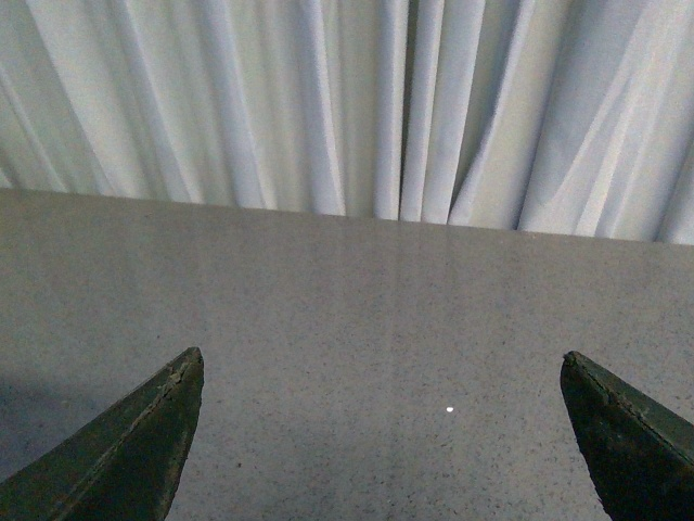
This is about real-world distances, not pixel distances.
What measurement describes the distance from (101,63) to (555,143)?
0.678m

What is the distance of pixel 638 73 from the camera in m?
0.469

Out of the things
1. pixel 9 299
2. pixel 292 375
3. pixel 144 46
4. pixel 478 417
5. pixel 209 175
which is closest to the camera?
pixel 478 417

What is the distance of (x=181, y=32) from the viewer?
1.983 feet

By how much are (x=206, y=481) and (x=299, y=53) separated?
0.520m

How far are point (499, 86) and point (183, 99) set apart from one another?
0.462 m

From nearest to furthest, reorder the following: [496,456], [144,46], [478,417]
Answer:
[496,456] → [478,417] → [144,46]

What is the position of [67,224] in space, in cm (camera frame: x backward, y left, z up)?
(-70.0, 45.7, 6.8)

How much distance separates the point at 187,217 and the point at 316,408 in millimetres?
465

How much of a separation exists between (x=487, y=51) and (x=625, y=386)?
520 mm

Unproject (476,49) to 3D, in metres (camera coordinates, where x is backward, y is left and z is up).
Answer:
(-0.497, -0.150, 0.251)

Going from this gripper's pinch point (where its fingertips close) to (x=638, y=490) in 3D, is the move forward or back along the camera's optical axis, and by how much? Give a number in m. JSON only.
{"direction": "back", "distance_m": 0.024}

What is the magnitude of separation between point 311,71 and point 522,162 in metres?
0.309

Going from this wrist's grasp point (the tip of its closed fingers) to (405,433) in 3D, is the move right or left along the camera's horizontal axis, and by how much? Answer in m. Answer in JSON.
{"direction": "right", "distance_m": 0.039}

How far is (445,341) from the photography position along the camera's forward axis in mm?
441

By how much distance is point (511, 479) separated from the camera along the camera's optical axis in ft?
1.022

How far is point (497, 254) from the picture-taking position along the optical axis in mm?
589

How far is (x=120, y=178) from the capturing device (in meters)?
0.771

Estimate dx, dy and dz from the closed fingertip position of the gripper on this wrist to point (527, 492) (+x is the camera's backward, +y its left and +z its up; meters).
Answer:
(-0.202, -0.120, -0.138)

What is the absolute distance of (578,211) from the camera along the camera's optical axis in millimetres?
585

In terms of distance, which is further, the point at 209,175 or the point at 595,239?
the point at 209,175

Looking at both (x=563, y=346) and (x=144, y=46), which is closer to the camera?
(x=563, y=346)

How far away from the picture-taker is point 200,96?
0.657 metres

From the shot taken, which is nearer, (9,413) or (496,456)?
(496,456)

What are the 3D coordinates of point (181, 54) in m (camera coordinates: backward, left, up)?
(-0.625, 0.242, 0.308)

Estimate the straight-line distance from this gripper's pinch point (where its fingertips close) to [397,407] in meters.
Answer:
0.289

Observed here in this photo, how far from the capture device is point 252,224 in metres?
0.690
